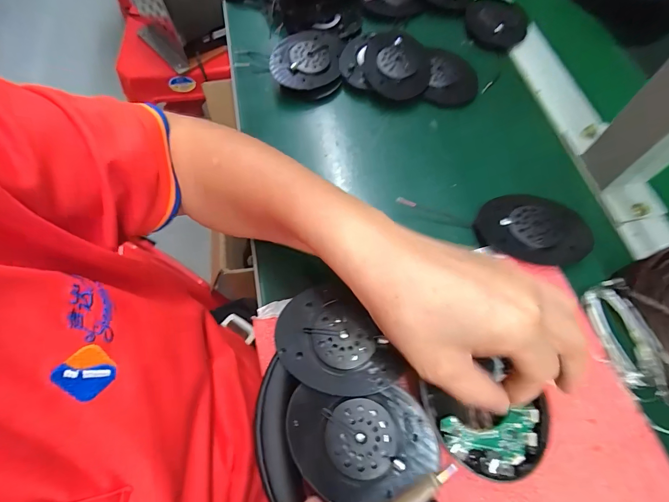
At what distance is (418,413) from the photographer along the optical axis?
207mm

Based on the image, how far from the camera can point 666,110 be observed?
0.247 metres

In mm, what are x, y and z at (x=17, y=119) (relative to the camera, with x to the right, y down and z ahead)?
(-161, -67, 176)

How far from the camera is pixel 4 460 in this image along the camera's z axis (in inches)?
5.73

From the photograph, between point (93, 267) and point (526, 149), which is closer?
point (93, 267)

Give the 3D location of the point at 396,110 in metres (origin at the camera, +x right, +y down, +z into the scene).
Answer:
(0.061, -0.138, 0.342)

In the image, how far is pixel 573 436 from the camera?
0.726ft

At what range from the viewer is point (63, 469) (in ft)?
0.547

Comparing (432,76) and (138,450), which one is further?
(432,76)

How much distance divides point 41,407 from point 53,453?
23 millimetres

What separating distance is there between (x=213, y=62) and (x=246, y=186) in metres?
0.701

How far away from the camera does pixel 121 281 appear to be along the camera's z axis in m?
0.237

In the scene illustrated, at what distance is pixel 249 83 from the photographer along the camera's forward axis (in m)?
0.371

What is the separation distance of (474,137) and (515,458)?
270 millimetres

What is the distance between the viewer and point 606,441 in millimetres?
219

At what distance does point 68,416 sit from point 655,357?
1.167 ft

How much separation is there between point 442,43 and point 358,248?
1.053 feet

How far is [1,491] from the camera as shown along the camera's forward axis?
0.469ft

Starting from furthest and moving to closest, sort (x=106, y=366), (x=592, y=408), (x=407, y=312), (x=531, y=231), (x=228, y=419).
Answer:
(x=228, y=419) → (x=531, y=231) → (x=592, y=408) → (x=106, y=366) → (x=407, y=312)

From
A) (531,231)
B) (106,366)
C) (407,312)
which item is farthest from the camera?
(531,231)

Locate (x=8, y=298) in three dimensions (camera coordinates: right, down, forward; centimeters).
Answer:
(-14.8, 2.2, 15.8)

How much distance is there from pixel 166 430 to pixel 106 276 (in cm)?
10.7

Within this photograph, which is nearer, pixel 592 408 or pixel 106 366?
pixel 106 366
